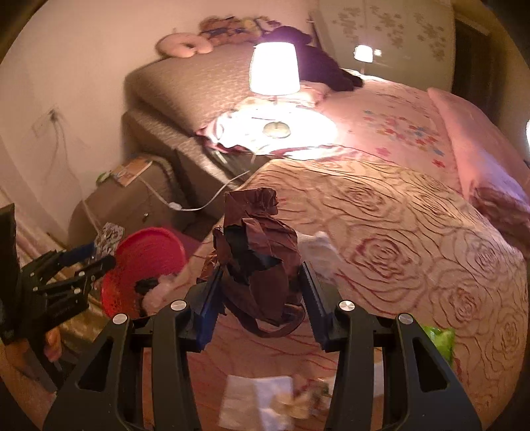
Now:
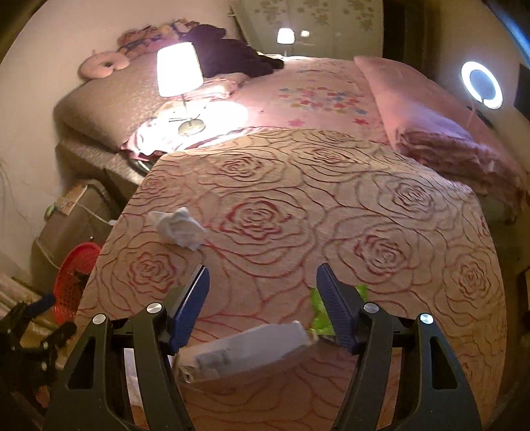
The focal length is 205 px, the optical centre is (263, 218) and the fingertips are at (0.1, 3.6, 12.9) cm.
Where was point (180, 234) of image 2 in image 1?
[318, 259]
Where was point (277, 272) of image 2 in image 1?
[398, 310]
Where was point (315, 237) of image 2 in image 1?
[425, 283]
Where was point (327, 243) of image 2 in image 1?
[433, 289]
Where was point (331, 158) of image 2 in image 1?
[435, 208]
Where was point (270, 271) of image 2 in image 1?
[392, 308]
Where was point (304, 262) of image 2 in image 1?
[417, 304]
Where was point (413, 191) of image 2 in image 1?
[488, 253]
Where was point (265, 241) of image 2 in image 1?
[390, 280]
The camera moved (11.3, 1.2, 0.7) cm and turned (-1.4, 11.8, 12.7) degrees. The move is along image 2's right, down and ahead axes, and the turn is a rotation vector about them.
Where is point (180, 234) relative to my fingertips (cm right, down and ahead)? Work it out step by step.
Same point in image 1: (318, 259)
Lens distortion: too large to triangulate
Depth ≈ 20.9 cm
Right of the camera ≈ -9.0 cm
Down from the camera ≈ 1.7 cm
Offset = (right, down, depth) − fingertips = (-9.0, 1.7, 20.9) − (0.1, 3.6, 12.9) = (-9.1, -1.9, 8.0) cm
Between the fingers? no
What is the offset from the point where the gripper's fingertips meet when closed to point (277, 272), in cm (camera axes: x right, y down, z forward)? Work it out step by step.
Same point in image 1: (398, 310)
Lens distortion: too large to triangulate
Depth ≈ 19.2 cm
Right of the camera = (x − centre x) × depth ÷ focal length = (277 − 263) × 19.2 ÷ 205 = 1.3 cm
Down from the camera = (y − centre y) × depth ÷ focal length = (272 − 218) × 19.2 ÷ 205 = 5.1 cm
Offset = (right, down, depth) − fingertips = (1.3, 5.1, 19.2) − (0.1, 3.6, 12.9) = (1.2, 1.5, 6.3) cm
Between the fingers? no
